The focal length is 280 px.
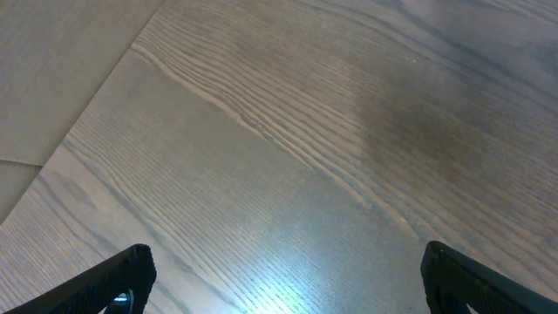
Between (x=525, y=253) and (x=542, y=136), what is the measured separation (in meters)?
0.12

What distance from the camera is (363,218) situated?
32.4 cm

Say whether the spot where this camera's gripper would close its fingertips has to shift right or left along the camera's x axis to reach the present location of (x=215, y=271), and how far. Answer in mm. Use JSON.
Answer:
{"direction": "left", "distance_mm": 81}

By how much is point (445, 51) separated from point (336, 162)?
0.19 m

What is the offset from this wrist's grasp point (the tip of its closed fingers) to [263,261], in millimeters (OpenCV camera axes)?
(-20, 92, 247)

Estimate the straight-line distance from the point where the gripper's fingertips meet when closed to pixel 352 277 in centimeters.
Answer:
25.3

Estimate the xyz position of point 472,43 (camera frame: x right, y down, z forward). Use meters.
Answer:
(0.228, -0.137, 0.335)

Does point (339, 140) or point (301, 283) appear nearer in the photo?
point (301, 283)

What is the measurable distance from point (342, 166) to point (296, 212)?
0.257 feet

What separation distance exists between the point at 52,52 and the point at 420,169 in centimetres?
51.9

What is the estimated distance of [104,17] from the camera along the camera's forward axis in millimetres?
426

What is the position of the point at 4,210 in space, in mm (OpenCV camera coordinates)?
(-453, 87, 460)

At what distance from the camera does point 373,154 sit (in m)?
0.34

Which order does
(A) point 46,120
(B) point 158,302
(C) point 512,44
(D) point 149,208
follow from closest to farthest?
1. (C) point 512,44
2. (B) point 158,302
3. (D) point 149,208
4. (A) point 46,120

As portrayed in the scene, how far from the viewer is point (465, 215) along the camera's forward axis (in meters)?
0.30

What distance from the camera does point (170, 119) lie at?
42.0 centimetres

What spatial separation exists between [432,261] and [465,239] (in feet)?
0.84

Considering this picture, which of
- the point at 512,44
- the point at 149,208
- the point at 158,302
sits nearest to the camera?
the point at 512,44

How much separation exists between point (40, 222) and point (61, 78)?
229 mm

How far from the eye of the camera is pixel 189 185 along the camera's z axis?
1.275 feet

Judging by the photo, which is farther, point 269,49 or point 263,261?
point 269,49

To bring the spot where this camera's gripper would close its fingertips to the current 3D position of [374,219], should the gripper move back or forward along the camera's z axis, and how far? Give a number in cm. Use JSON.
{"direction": "forward", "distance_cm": 22.6}

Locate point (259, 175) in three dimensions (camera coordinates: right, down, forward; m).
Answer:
(-0.028, 0.023, 0.367)

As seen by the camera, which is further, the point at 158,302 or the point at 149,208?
the point at 149,208

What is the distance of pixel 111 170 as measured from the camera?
0.43m

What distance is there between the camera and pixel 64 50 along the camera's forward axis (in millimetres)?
410

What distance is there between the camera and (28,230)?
1.456ft
